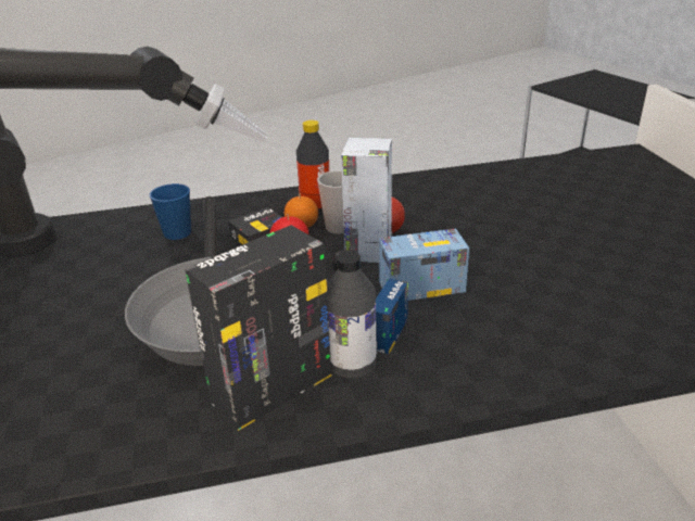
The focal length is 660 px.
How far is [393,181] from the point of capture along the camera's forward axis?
1.39 meters

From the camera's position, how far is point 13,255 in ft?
3.83

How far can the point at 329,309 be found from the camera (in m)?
0.83

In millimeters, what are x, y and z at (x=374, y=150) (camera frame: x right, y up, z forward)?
(42, 173, 1037)

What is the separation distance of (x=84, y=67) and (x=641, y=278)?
100.8 centimetres

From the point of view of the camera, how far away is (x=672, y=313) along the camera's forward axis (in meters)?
0.98

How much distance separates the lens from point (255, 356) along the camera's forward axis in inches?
30.39

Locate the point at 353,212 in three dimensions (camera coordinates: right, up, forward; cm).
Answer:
(1.0, 7.9, 107.6)

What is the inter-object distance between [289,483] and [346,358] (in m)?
0.86

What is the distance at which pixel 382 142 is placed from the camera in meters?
1.06

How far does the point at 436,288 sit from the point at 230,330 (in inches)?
15.67

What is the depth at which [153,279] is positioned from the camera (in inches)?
40.18

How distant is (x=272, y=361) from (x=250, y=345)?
48 millimetres

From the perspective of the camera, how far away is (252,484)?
1.60m

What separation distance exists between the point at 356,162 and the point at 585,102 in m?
0.94

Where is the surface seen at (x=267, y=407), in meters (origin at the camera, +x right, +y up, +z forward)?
(-0.100, -0.184, 0.822)

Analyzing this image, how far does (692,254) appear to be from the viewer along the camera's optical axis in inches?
43.85
